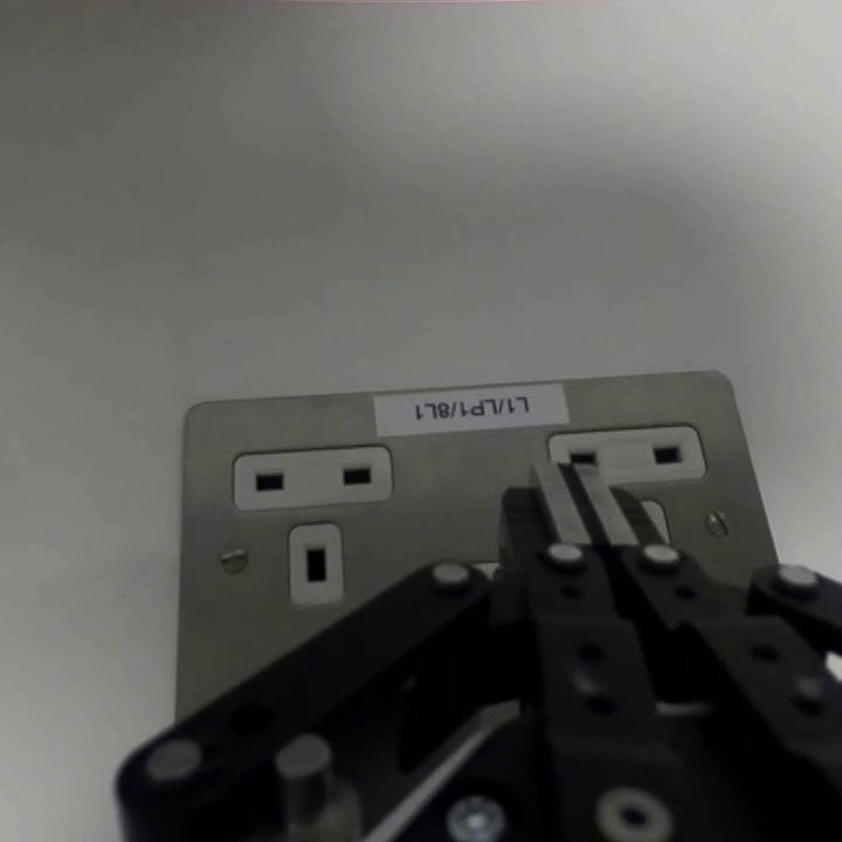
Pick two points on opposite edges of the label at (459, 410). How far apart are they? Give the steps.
Physical span ≈ 5.1 cm
Edge pixels: (376, 417), (566, 402)
Span in pixels = √((566 - 376)² + (417 - 402)²) = 191 px
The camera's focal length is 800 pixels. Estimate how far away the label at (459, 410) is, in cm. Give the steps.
Distance from the camera = focal length × physical span / span in pixels = 800 × 5.1 / 191 = 21.4 cm
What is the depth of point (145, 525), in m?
0.199
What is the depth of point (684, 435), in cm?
21.1
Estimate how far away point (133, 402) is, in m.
0.212
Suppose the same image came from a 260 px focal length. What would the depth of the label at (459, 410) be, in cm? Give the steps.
Distance from the camera = focal length × physical span / span in pixels = 260 × 5.1 / 191 = 6.9 cm
